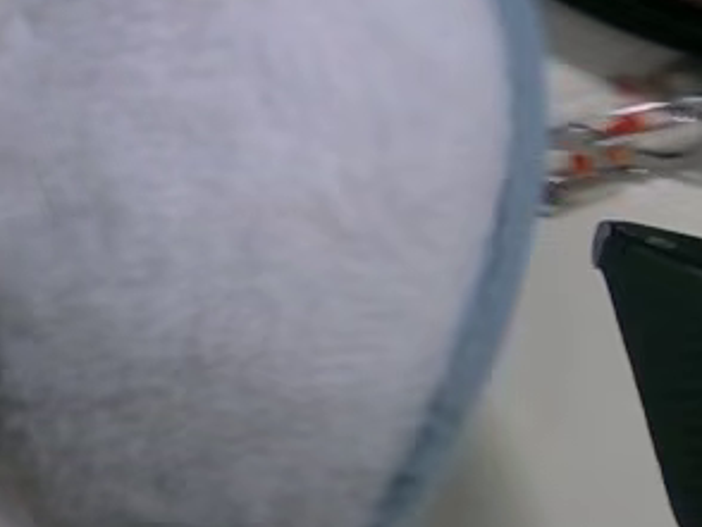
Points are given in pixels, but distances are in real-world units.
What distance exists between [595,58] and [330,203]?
84 millimetres

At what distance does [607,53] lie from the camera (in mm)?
147

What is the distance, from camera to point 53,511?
80mm

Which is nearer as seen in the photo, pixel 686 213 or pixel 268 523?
pixel 268 523

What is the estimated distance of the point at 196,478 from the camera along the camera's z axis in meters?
0.076

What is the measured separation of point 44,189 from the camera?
0.079 m

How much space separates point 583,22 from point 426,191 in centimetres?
8.2

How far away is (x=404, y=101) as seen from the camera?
80 millimetres

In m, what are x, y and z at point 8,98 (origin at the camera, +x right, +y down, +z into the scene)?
(-0.032, -0.015, 0.085)

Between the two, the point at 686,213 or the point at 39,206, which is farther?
the point at 686,213

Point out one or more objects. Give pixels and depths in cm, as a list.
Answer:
- grey plush charm (220, 218): 7.5 cm

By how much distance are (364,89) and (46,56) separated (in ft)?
0.099

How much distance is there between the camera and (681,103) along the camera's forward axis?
14.2 cm

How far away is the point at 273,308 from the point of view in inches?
2.93

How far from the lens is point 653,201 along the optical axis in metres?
0.136

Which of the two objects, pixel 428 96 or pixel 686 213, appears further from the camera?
pixel 686 213

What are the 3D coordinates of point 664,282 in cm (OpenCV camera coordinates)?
(2.8, 0.2, 9.4)

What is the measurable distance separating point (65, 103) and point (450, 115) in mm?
33
